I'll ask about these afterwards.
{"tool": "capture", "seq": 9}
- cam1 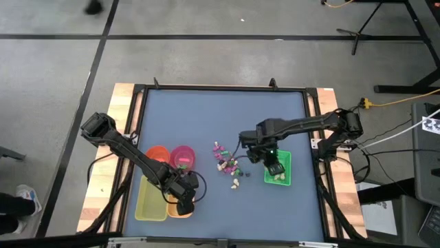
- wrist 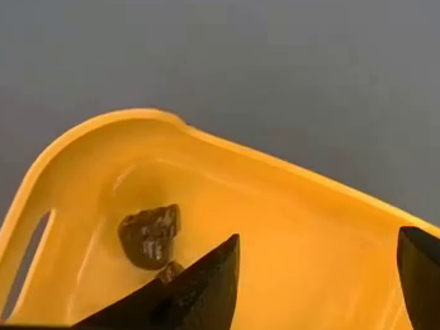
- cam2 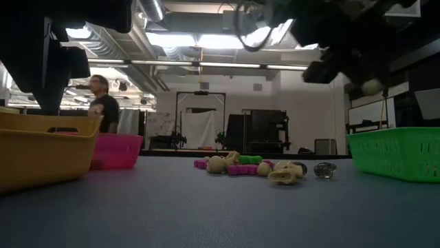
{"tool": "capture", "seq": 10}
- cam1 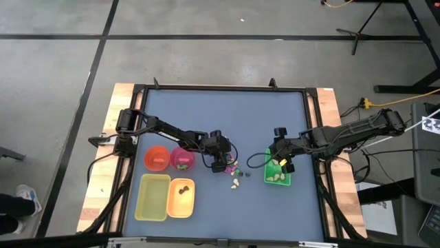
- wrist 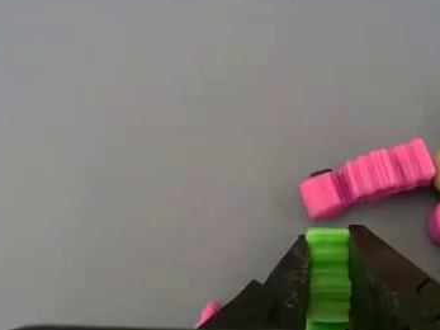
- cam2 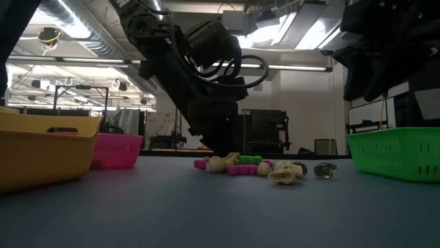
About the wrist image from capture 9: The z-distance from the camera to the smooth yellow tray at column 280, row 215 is six inches.
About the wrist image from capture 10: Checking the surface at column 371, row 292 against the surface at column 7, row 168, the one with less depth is the surface at column 371, row 292.
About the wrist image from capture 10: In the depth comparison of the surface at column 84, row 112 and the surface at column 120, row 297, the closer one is the surface at column 120, row 297.
